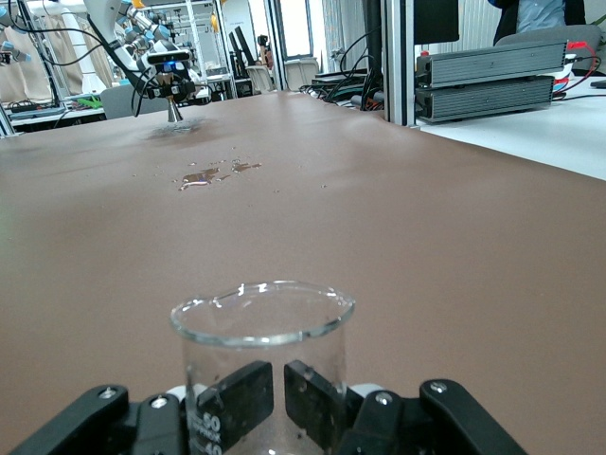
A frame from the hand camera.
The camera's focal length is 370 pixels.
In the comparison between the spot at (467, 314) and the spot at (315, 178), the closer to the camera is the spot at (467, 314).
A straight line from the spot at (315, 178) to the spot at (213, 208) would be 13.3 cm long.
From the camera's viewpoint, the closer of the spot at (376, 289) and the spot at (509, 58) is the spot at (376, 289).
The spot at (213, 208) lies at roughly 42.1 cm from the camera.
The Euclidean distance from the spot at (329, 367) to the spot at (467, 314) measures 12.0 cm.
From the viewpoint of this photo, the spot at (329, 367) is 12.5 cm away.
